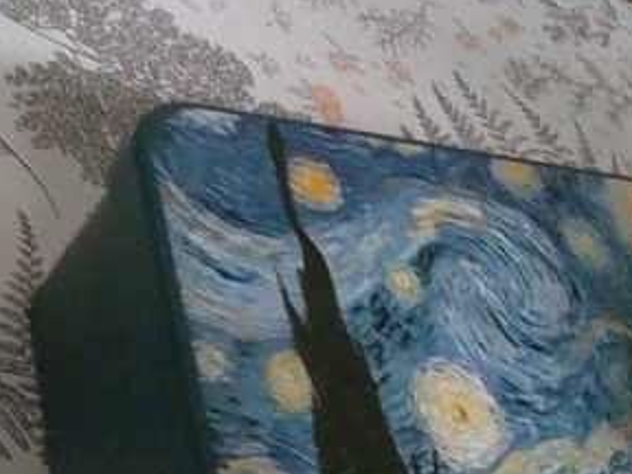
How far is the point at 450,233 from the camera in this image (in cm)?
20.0

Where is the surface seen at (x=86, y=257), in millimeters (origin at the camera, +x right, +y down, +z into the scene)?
(-47, 4, 173)

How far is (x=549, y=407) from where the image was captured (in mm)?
189

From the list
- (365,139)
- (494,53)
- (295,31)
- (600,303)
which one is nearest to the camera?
(365,139)

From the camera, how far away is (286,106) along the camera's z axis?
0.313 m

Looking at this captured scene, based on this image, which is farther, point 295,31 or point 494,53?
point 494,53

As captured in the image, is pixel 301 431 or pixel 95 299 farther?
pixel 95 299

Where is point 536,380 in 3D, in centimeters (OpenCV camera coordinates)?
(4.7, 3.1, 19.1)

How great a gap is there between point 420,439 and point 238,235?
5.1 centimetres

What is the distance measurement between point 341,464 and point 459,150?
9.5 centimetres

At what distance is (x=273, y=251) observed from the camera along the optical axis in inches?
6.50

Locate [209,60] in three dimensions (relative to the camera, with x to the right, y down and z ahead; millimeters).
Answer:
(-38, -61, 303)

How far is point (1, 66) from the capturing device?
247mm

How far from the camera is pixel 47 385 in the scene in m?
0.193

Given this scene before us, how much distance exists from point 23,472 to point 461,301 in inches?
4.21

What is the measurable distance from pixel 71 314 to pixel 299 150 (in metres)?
0.060

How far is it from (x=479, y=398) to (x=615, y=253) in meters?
0.077

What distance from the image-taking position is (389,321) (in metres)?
0.174

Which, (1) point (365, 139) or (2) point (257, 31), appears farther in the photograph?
(2) point (257, 31)

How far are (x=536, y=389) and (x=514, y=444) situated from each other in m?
0.017

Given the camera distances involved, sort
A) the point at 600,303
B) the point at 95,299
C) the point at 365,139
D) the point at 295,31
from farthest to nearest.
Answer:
the point at 295,31, the point at 600,303, the point at 365,139, the point at 95,299

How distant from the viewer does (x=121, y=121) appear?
26.4cm

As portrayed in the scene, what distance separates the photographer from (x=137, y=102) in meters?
0.272
